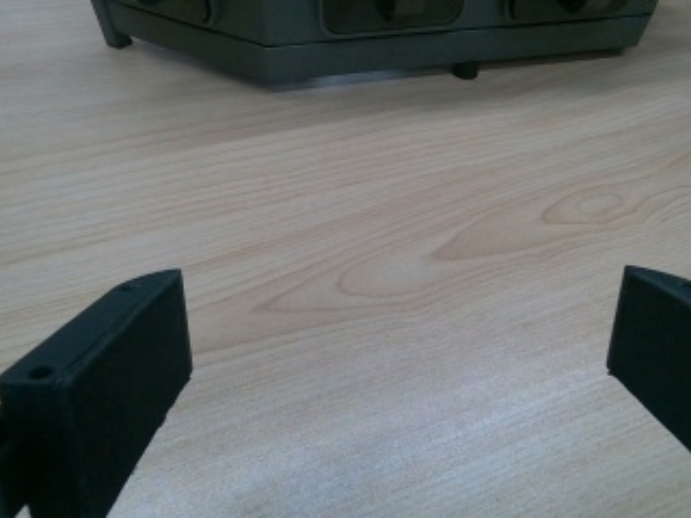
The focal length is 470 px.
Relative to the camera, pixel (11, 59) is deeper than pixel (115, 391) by 22.5 cm.
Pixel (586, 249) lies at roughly 19.5 cm from the camera.
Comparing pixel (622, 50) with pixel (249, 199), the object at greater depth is pixel (622, 50).
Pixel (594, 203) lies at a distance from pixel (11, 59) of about 34.6 cm.
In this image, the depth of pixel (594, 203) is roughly 21.4 cm.
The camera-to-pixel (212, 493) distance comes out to 13.0 cm.
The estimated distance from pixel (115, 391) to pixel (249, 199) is 15.2 cm.
